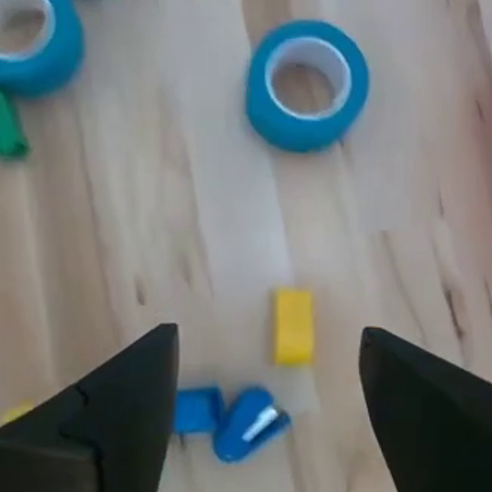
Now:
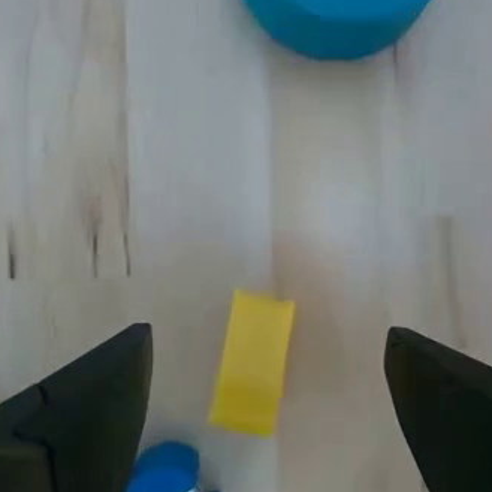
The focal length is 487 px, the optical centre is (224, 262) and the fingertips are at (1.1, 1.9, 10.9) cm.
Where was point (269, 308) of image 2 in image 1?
[297, 295]
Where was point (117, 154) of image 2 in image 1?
[193, 225]
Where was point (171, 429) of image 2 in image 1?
[250, 378]
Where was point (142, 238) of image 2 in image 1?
[216, 273]
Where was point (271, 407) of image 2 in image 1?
[308, 352]
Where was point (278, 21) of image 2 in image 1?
[272, 133]
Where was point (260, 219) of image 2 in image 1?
[282, 249]
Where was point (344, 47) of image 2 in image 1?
[312, 142]
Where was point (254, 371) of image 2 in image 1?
[295, 332]
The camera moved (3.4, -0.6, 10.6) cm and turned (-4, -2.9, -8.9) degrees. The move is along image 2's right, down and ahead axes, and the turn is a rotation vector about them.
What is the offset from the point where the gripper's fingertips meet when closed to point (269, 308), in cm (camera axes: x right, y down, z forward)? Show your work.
Same point in image 1: (297, 295)
Lens distortion: small
Corrected for the turn = (297, 295) rotated by (4, 2.9, 8.9) degrees = (319, 274)
Disparity in x = 319 - 269 = 50 px
Pixels from centre = 319 - 224 = 95 px
Depth = (focal length * move right - pixels from centre * move ahead) / disparity = (487 * 3.4 - 95 * 10.6) / 50 = (1655.8 - 1007) / 50 = 648.8 / 50 = 13.0 cm
Right of the camera = (x - centre x) * depth / focal length = (269 - 224) * 13.0 / 487 = 1.2 cm
Down from the camera = (y - centre y) * depth / focal length = (308 - 262) * 13.0 / 487 = 1.2 cm
Offset = (right, down, depth) - fingertips = (1.2, 1.2, 13.0) - (1.1, 1.9, 10.9) = (0.1, -0.7, 2.1) cm
Between the fingers? no
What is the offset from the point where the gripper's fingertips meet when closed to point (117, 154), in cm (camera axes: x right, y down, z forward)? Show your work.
Same point in image 1: (193, 225)
Lens distortion: small
Corrected for the turn = (193, 225) rotated by (4, 2.9, 8.9) degrees = (226, 188)
Disparity in x = 226 - 117 = 109 px
Pixels from centre = 226 - 224 = 2 px
Depth = (focal length * move right - pixels from centre * move ahead) / disparity = (487 * 3.4 - 2 * 10.6) / 109 = (1655.8 - 21.2) / 109 = 1634.6 / 109 = 15.0 cm
Right of the camera = (x - centre x) * depth / focal length = (117 - 224) * 15.0 / 487 = -3.3 cm
Down from the camera = (y - centre y) * depth / focal length = (154 - 262) * 15.0 / 487 = -3.3 cm
Offset = (right, down, depth) - fingertips = (-3.3, -3.3, 15.0) - (1.1, 1.9, 10.9) = (-4.4, -5.2, 4.1) cm
Between the fingers? no
